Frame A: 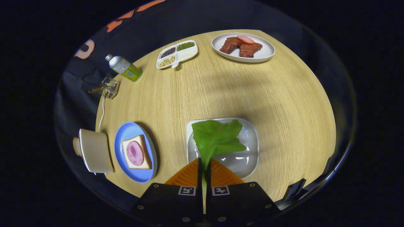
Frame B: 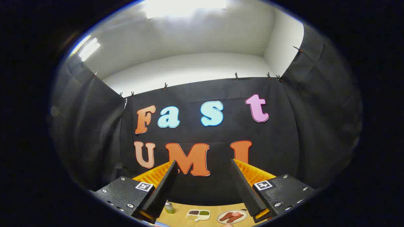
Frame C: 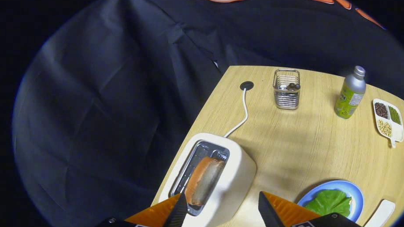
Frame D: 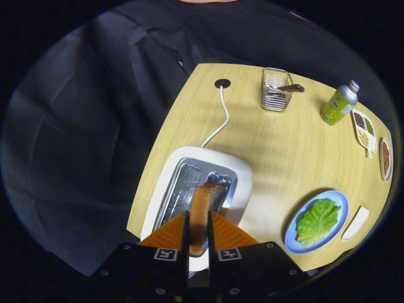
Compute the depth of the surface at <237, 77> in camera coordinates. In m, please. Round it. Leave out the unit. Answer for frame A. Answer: 0.22
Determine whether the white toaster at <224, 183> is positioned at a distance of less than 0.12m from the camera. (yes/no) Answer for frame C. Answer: No
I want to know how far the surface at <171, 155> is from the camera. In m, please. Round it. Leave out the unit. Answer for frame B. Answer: 0.77
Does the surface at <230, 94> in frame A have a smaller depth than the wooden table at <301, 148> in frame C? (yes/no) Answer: Yes
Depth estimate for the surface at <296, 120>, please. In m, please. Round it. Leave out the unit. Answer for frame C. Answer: 0.37
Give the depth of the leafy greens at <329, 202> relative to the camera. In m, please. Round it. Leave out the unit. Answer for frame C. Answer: 0.16
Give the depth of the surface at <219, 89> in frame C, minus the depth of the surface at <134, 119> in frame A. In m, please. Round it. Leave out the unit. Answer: 0.37
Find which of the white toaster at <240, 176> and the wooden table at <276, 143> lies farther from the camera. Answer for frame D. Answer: wooden table
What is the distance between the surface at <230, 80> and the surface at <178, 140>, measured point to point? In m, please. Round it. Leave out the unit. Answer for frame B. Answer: 0.85
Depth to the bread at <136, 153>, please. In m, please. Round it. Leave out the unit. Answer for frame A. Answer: 0.22
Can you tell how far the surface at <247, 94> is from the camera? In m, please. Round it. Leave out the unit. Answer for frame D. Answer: 0.40
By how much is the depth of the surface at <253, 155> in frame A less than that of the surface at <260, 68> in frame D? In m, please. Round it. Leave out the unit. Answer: 0.25
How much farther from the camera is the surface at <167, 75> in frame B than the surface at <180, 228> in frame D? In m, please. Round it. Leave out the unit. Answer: 1.81
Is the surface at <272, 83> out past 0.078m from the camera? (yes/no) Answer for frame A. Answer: Yes
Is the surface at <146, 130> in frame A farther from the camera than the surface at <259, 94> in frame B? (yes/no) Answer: No
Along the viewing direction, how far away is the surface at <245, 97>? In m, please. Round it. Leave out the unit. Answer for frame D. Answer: 0.40
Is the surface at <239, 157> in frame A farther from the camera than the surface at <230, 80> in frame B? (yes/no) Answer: No
